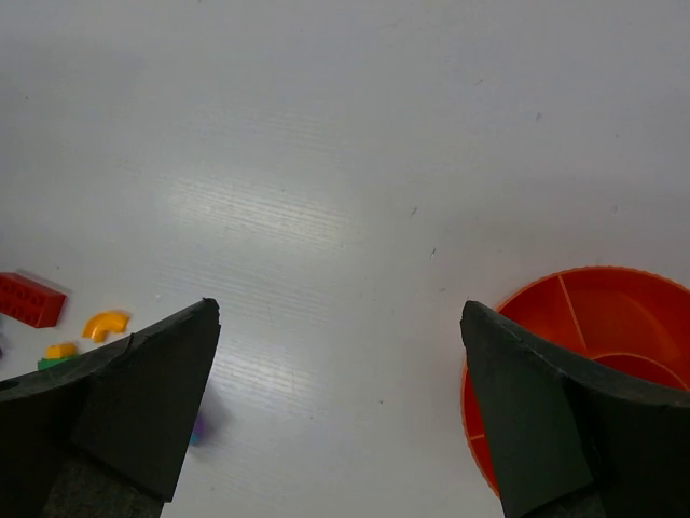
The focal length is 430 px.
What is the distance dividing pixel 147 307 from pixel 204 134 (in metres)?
0.160

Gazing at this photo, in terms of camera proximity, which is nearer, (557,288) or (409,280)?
(557,288)

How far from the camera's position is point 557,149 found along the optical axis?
31.9cm

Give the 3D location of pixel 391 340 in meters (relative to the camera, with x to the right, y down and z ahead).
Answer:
(0.030, 0.065, 0.332)

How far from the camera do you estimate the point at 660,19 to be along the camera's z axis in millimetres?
312

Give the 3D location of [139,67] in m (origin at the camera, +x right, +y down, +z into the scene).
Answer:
(-0.198, -0.175, 0.389)

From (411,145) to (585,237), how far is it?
14.9 centimetres

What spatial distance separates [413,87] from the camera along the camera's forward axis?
13.47 inches

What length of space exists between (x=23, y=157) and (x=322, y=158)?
0.982 ft

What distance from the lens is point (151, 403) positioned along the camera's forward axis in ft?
0.335

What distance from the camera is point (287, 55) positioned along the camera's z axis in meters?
0.363

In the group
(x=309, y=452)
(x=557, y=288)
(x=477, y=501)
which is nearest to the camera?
(x=557, y=288)

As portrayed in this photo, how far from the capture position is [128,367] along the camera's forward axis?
9.2 centimetres

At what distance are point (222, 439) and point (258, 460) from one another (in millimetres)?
35

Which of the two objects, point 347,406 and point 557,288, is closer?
point 557,288

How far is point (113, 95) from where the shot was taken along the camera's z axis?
0.391 metres

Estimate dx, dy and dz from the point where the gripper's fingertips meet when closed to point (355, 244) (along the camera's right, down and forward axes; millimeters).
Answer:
(6, -28, 193)

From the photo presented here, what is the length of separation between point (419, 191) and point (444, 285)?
3.00 inches

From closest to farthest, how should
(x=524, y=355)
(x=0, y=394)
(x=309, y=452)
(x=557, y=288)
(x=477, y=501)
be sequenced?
(x=0, y=394), (x=524, y=355), (x=557, y=288), (x=477, y=501), (x=309, y=452)

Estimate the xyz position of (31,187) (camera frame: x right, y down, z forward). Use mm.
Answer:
(-308, -67, 401)

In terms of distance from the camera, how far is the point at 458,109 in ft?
1.097

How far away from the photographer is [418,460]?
0.323 m

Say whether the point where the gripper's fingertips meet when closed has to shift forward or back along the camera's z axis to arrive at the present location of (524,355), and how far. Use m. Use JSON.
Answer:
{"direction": "back", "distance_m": 0.054}

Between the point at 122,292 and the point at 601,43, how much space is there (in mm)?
444

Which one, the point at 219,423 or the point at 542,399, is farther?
the point at 219,423

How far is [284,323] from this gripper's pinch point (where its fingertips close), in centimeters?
20.9

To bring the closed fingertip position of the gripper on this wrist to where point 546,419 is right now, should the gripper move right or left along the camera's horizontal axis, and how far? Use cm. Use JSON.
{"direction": "right", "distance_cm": 4.4}
